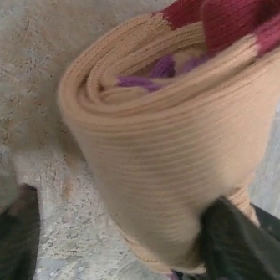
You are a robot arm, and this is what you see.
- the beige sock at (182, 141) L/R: Right.
